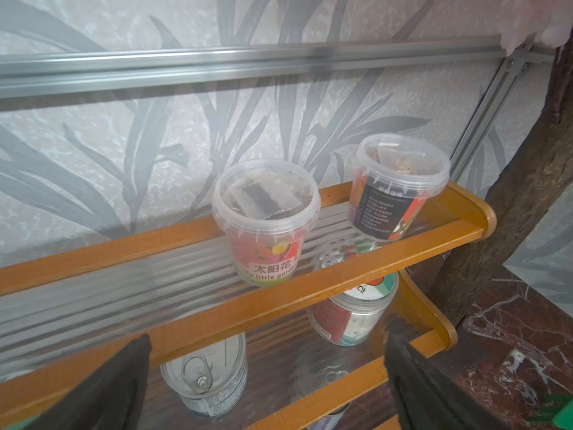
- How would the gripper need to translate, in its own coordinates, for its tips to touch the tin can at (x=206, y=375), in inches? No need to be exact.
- Left 2 inches; down 5 inches; forward 2 inches.
